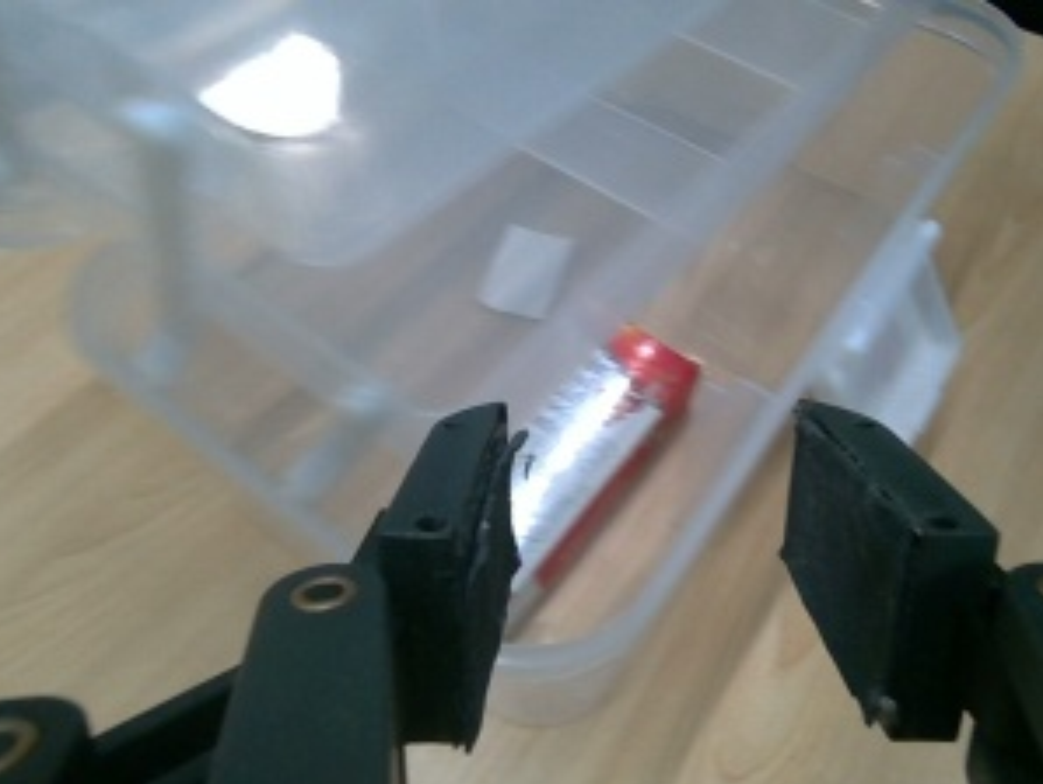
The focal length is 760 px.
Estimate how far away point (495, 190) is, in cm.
38.8
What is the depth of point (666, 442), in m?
0.308
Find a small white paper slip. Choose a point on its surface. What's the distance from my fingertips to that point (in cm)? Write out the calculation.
Where the fingertips would meet: pixel (639, 470), depth: about 11.4 cm
Small white paper slip: pixel (526, 274), depth: about 35.7 cm
Forward = object depth - fingertip depth = 35.7 - 11.4 = 24.3 cm
Right of the fingertips: about -3.2 cm
Down from the fingertips: about -7.6 cm
Total distance = sqrt(forward^2 + right^2 + down^2) = sqrt(24.3^2 + (-3.2)^2 + (-7.6)^2) = 25.7 cm
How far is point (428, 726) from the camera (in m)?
0.079
